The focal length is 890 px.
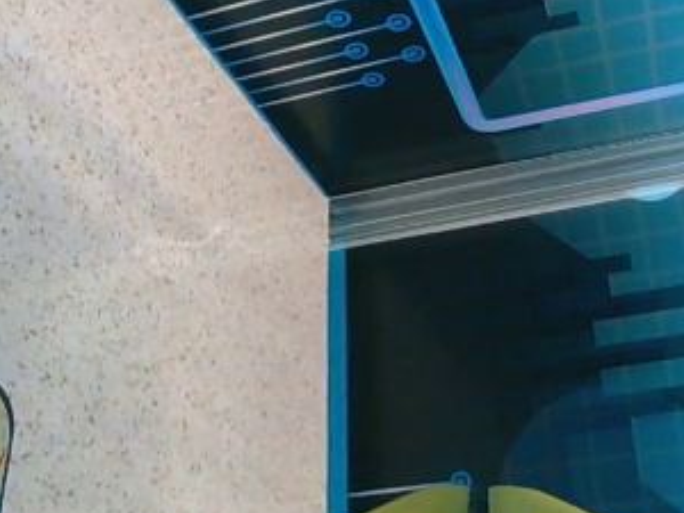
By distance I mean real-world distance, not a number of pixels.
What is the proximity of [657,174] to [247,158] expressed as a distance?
0.360 meters

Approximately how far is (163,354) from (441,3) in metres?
0.306

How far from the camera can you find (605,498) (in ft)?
2.240

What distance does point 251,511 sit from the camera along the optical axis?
0.576m

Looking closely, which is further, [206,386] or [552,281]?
[552,281]

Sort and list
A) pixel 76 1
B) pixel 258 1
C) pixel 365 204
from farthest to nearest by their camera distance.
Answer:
pixel 365 204 → pixel 258 1 → pixel 76 1

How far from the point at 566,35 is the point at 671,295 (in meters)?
0.242

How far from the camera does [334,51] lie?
66.5cm

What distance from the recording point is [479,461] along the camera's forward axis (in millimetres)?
732

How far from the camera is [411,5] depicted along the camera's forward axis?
621 mm

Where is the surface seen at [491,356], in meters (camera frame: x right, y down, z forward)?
(0.130, 0.087, 0.765)

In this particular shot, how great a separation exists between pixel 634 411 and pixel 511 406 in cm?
10.2

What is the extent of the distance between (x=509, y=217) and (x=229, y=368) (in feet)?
1.098

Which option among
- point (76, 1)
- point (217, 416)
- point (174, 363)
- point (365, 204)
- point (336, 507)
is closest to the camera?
point (76, 1)

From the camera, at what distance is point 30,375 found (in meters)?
0.408

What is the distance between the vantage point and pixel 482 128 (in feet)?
2.473

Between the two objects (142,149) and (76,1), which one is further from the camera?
(142,149)

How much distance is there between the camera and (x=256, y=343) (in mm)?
623

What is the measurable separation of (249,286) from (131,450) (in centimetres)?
18.4

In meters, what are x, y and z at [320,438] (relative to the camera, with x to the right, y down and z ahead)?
(-0.015, 0.141, 0.704)

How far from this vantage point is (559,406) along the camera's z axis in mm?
725

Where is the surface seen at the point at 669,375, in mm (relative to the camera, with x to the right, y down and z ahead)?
(267, 97, 702)

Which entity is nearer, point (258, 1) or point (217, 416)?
point (217, 416)
